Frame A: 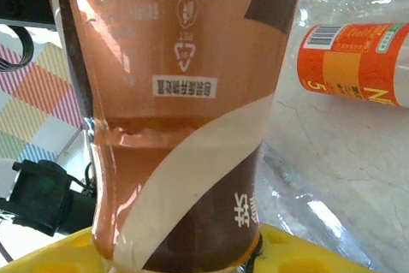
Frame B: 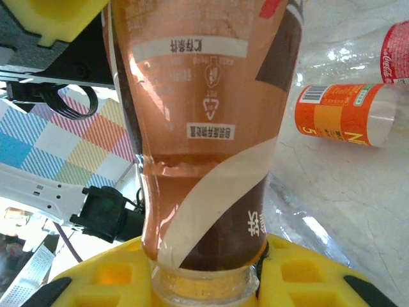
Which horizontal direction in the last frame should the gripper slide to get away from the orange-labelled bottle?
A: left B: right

A: left

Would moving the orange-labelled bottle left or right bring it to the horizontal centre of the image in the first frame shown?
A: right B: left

B: left

